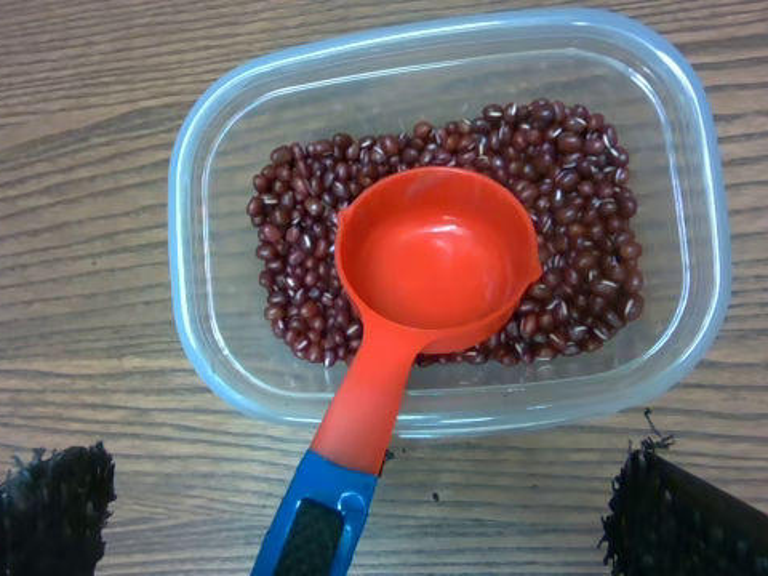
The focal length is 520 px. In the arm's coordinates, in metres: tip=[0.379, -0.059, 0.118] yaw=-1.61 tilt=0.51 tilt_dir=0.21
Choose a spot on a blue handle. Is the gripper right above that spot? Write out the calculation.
Blue handle: at (332, 488)
Spot straight below the gripper: (390, 428)
Error right in the image: about -0.014 m
Error up in the image: about -0.015 m
Image right, in the arm's axes = (cos(yaw), sin(yaw)) = (cos(-1.61), sin(-1.61)) = (-0.039, -0.999)
Image up, in the arm's axes = (-sin(yaw), cos(yaw)) = (0.999, -0.039)
Move = error right * image right + error up * image up = -0.014 * (-0.039, -0.999) + (-0.015) * (0.999, -0.039) = (-0.014, 0.015) m
Target = tip + move = (0.379, -0.059) + (-0.014, 0.015) = (0.365, -0.044) m
Distance to move = sqrt((-0.014)^2 + 0.015^2) = 0.021 m
Lined up (within 0.02 m)? 0.021 >= 0.02, so no
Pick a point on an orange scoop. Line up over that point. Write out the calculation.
Orange scoop: at (439, 263)
Spot straight below the gripper: (390, 428)
Error right in the image: about 0.012 m
Error up in the image: about 0.049 m
Image right, in the arm's axes = (cos(yaw), sin(yaw)) = (cos(-1.61), sin(-1.61)) = (-0.039, -0.999)
Image up, in the arm's axes = (-sin(yaw), cos(yaw)) = (0.999, -0.039)
Move = error right * image right + error up * image up = 0.012 * (-0.039, -0.999) + 0.049 * (0.999, -0.039) = (0.048, -0.014) m
Target = tip + move = (0.379, -0.059) + (0.048, -0.014) = (0.427, -0.073) m
Distance to move = sqrt(0.048^2 + (-0.014)^2) = 0.050 m
Lined up before moving (within 0.02 m)? 0.050 >= 0.02, so no
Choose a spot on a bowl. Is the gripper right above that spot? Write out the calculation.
Bowl: at (364, 82)
Spot straight below the gripper: (390, 428)
Error right in the image: about -0.011 m
Error up in the image: about 0.103 m
Image right, in the arm's axes = (cos(yaw), sin(yaw)) = (cos(-1.61), sin(-1.61)) = (-0.039, -0.999)
Image up, in the arm's axes = (-sin(yaw), cos(yaw)) = (0.999, -0.039)
Move = error right * image right + error up * image up = -0.011 * (-0.039, -0.999) + 0.103 * (0.999, -0.039) = (0.103, 0.007) m
Target = tip + move = (0.379, -0.059) + (0.103, 0.007) = (0.482, -0.052) m
Distance to move = sqrt(0.103^2 + 0.007^2) = 0.103 m
Lined up (within 0.02 m)? 0.103 >= 0.02, so no
